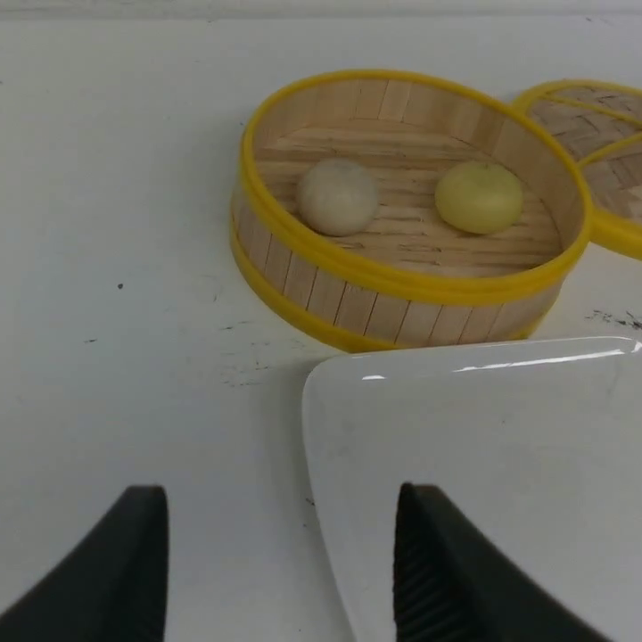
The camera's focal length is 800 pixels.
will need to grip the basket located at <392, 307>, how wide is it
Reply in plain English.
Roughly 23.0 cm.

